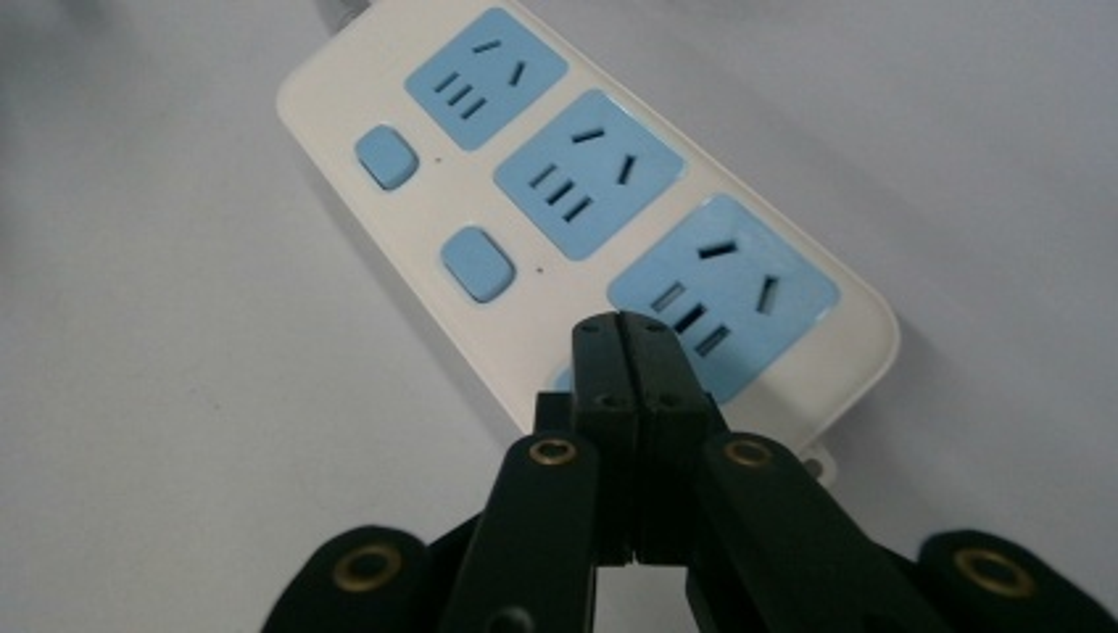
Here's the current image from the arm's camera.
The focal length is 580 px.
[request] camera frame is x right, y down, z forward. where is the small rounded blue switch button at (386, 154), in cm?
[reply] (-4.4, -4.1, 14.5)
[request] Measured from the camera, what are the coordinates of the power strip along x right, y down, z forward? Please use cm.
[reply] (-0.3, -2.4, 13.1)
